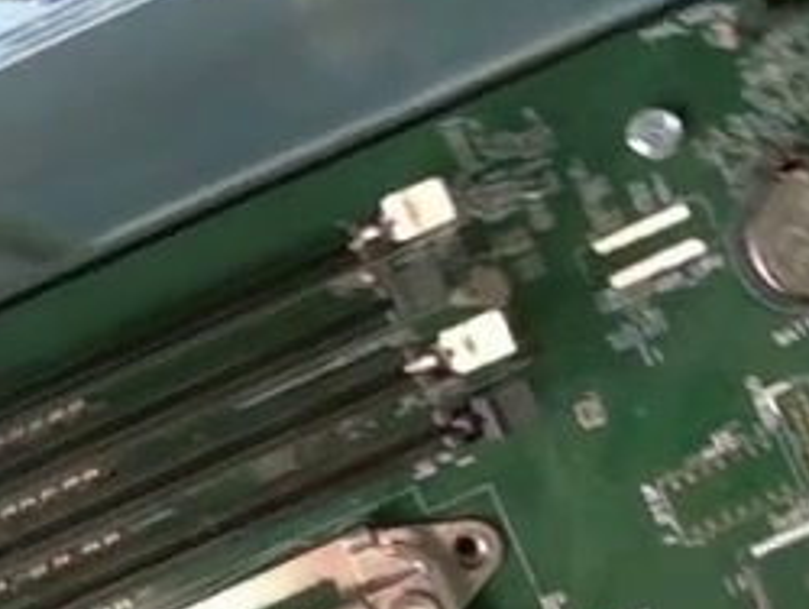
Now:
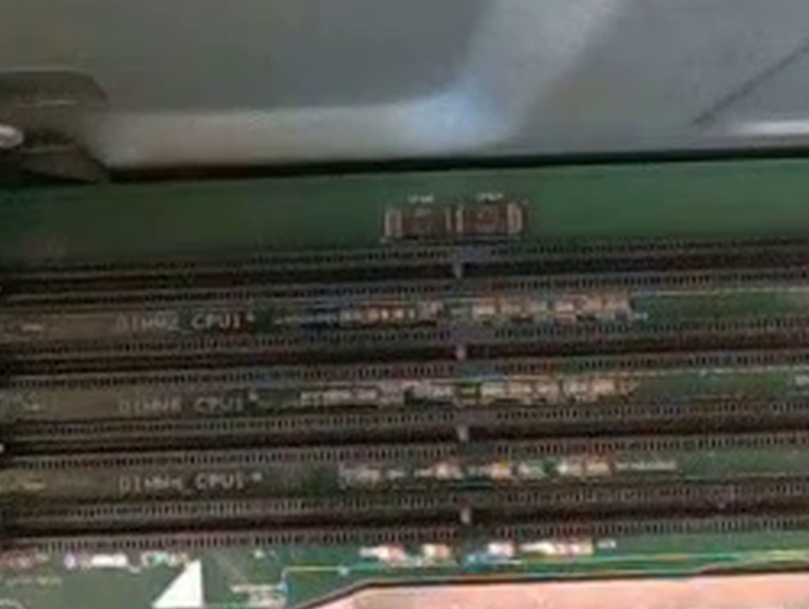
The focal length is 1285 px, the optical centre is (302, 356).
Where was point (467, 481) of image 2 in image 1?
[17, 588]
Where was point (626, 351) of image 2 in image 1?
[90, 441]
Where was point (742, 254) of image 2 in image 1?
[154, 329]
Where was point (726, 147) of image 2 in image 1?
[118, 248]
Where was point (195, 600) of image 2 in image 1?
out of view
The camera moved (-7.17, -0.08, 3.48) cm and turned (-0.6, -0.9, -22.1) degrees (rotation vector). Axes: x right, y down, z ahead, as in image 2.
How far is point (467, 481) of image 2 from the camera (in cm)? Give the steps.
In image 1: (17, 588)
Lens distortion: small
With the camera's turn undone = (17, 588) rotated by (0.6, 0.9, 22.1) degrees = (-25, 454)
Disparity in x = -25 − 467 = -492 px
Pixels from centre = -25 − 302 = -327 px
Depth = (focal length × move right − pixels from centre × move ahead) / disparity = (1285 × (-7.17) − (-327) × 3.48) / (-492) = (-9213.45 − (-1137.96)) / (-492) = -8075.49 / (-492) = 16.4 cm
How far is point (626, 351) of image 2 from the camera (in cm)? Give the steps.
In image 1: (90, 441)
Lens distortion: small
With the camera's turn undone = (90, 441) rotated by (0.6, 0.9, 22.1) degrees = (96, 346)
Disparity in x = 96 − 626 = -530 px
Pixels from centre = 96 − 302 = -206 px
Depth = (focal length × move right − pixels from centre × move ahead) / disparity = (1285 × (-7.17) − (-206) × 3.48) / (-530) = (-9213.45 − (-716.88)) / (-530) = -8496.57 / (-530) = 16.0 cm
